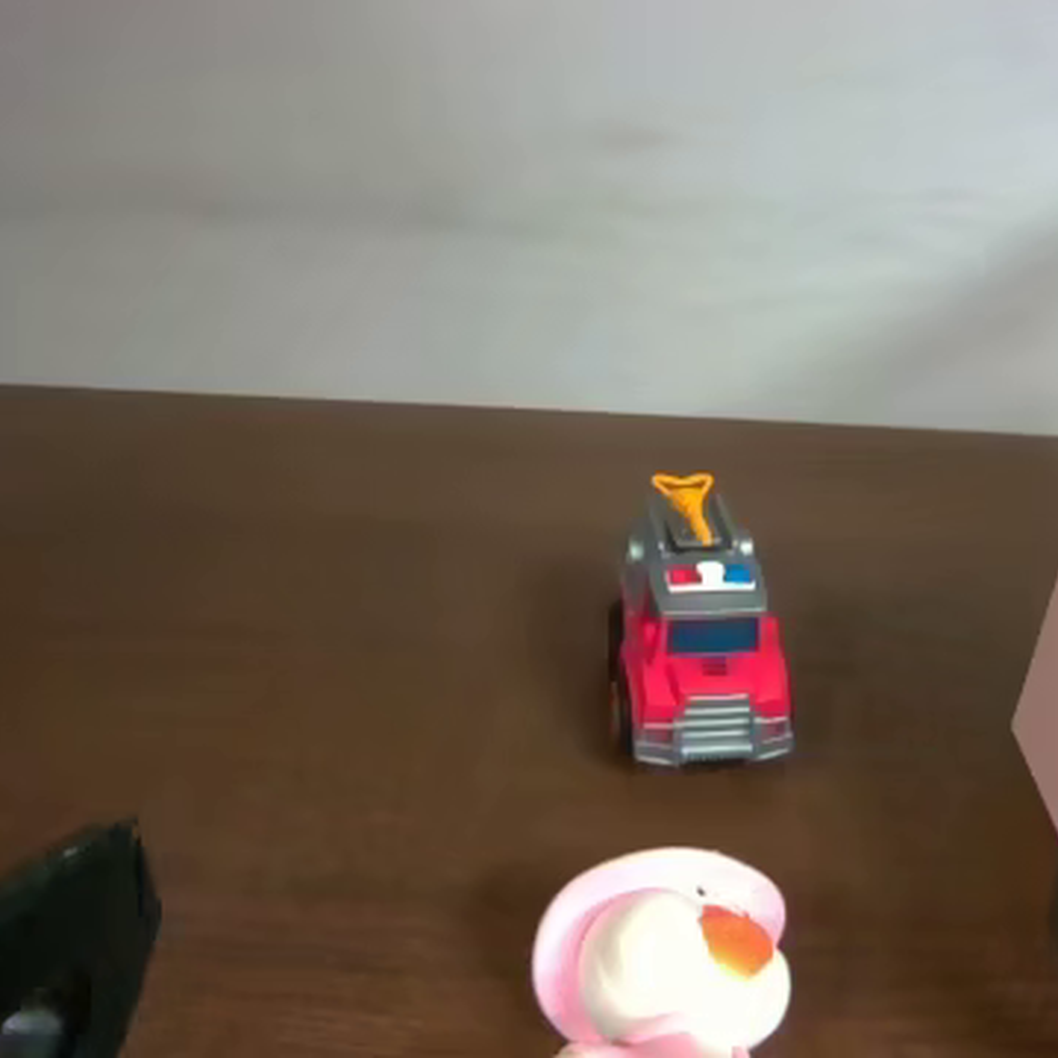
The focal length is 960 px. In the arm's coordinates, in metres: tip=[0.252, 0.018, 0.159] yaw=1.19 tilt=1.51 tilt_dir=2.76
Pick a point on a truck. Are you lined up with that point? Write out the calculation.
Truck: pixel (697, 653)
Where the gripper would land if it went straight down: below the image
Gap right in the image ≈ 0.034 m
Gap up in the image ≈ 0.204 m
Image right, in the arm's axes = (cos(yaw), sin(yaw)) = (cos(1.19), sin(1.19)) = (0.372, 0.928)
Image up, in the arm's axes = (-sin(yaw), cos(yaw)) = (-0.928, 0.372)
Move = gap right × image right + gap up × image up = 0.034 × (0.372, 0.928) + 0.204 × (-0.928, 0.372) = (-0.177, 0.107) m
Target = tip + move = (0.252, 0.018) + (-0.177, 0.107) = (0.075, 0.125) m
Length of the move = √((-0.177)² + 0.107²) = 0.207 m
Lined up (within 0.02 m)? 0.207 ≥ 0.02, so no
